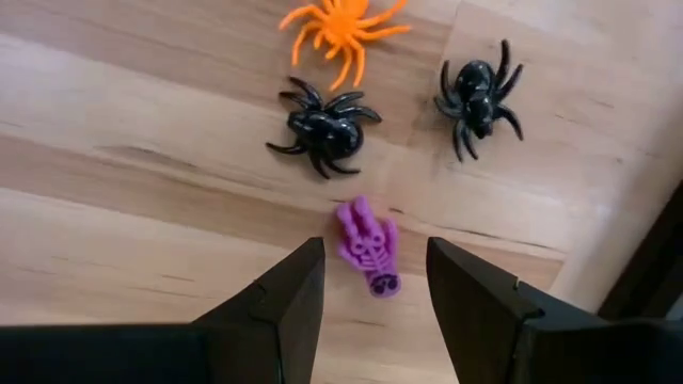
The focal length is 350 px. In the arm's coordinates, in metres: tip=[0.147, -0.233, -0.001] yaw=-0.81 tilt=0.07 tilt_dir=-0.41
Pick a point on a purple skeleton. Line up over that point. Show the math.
Purple skeleton: at (368, 248)
Where the gripper would land: (379, 244)
Gap right in the image ≈ -0.004 m
Gap up in the image ≈ -0.001 m
Image right, in the arm's axes = (cos(yaw), sin(yaw)) = (cos(-0.81), sin(-0.81)) = (0.689, -0.724)
Image up, in the arm's axes = (-sin(yaw), cos(yaw)) = (0.724, 0.689)
Move = gap right · image right + gap up · image up = -0.004 · (0.689, -0.724) + (-0.001) · (0.724, 0.689) = (-0.003, 0.002) m
Target = tip + move = (0.147, -0.233) + (-0.003, 0.002) = (0.144, -0.231) m
Distance to move = √((-0.003)² + 0.002²) = 0.004 m
Lined up before moving (within 0.02 m)? 0.004 < 0.02, so yes
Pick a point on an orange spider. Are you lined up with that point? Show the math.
Orange spider: at (342, 29)
Where the gripper would land: (379, 244)
Gap right in the image ≈ -0.013 m
Gap up in the image ≈ 0.063 m
Image right, in the arm's axes = (cos(yaw), sin(yaw)) = (cos(-0.81), sin(-0.81)) = (0.689, -0.724)
Image up, in the arm's axes = (-sin(yaw), cos(yaw)) = (0.724, 0.689)
Move = gap right · image right + gap up · image up = -0.013 · (0.689, -0.724) + 0.063 · (0.724, 0.689) = (0.037, 0.053) m
Target = tip + move = (0.147, -0.233) + (0.037, 0.053) = (0.184, -0.180) m
Distance to move = √(0.037² + 0.053²) = 0.065 m
Lined up (within 0.02 m)? 0.065 ≥ 0.02, so no
